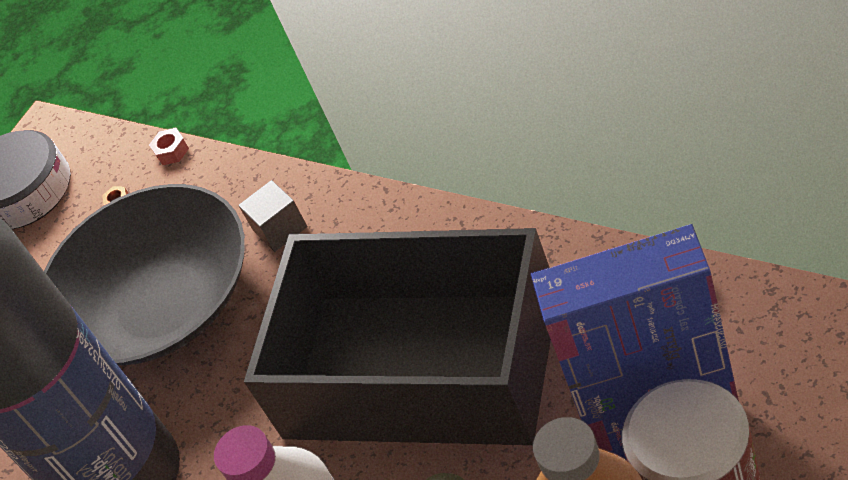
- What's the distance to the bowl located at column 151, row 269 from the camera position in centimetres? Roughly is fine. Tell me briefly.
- 111 centimeters, roughly.
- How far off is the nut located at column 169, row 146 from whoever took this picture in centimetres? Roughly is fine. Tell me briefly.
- Looks like 120 centimeters.
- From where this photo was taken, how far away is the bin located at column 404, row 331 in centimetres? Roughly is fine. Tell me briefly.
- Looks like 101 centimeters.
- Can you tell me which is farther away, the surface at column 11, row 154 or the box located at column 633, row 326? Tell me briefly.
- The surface at column 11, row 154, by depth.
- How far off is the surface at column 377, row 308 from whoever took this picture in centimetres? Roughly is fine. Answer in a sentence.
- That's 103 centimeters.
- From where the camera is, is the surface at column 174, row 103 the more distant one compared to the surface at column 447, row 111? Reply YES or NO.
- YES
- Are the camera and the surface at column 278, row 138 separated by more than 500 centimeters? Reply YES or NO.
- NO
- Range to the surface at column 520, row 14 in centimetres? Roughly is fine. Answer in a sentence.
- That's 139 centimeters.
